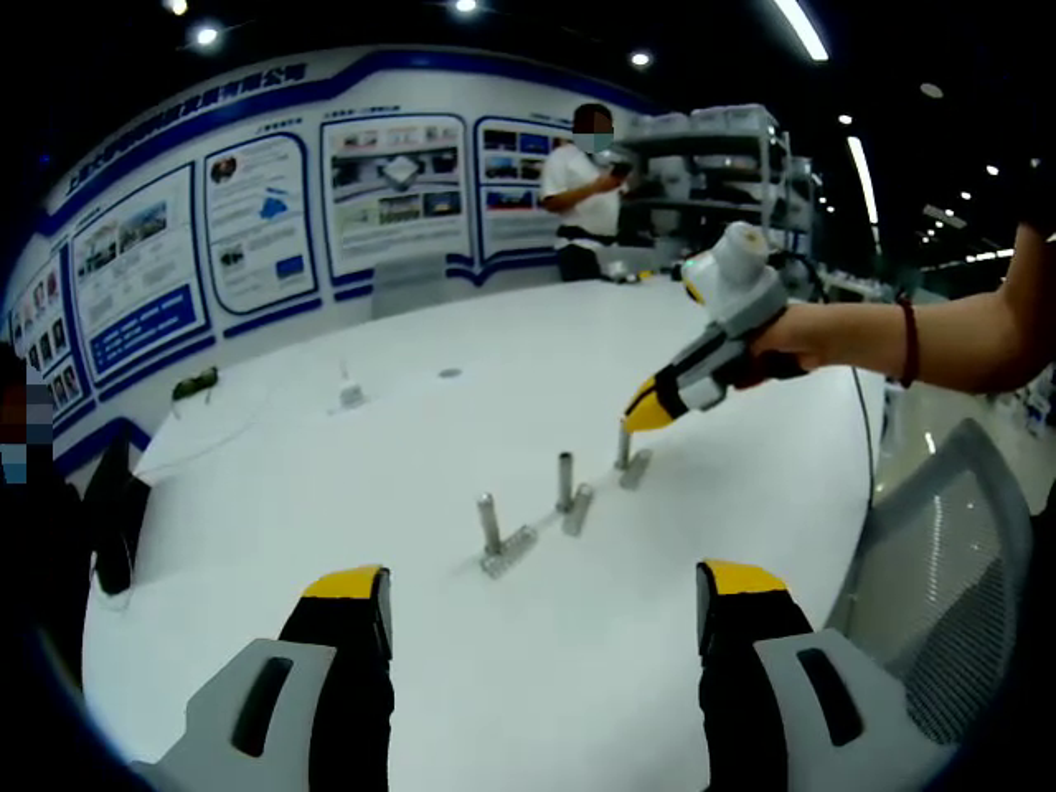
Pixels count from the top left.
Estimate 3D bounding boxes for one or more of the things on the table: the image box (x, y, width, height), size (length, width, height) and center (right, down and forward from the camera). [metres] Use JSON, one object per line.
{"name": "silver metal cylinder", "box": [477, 493, 25, 61], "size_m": [0.011, 0.007, 0.058], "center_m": [-0.027, 0.100, 0.245]}
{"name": "silver metal cylinder", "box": [556, 452, 17, 61], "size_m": [0.011, 0.005, 0.056], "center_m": [0.031, 0.077, 0.285]}

